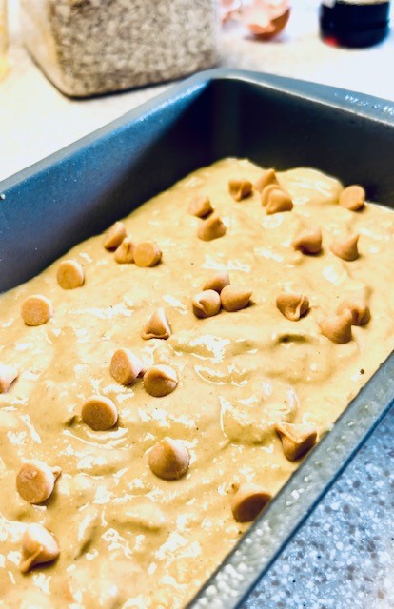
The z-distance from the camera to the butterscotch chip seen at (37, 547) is 237 mm.
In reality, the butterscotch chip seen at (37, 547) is 11 mm wide.
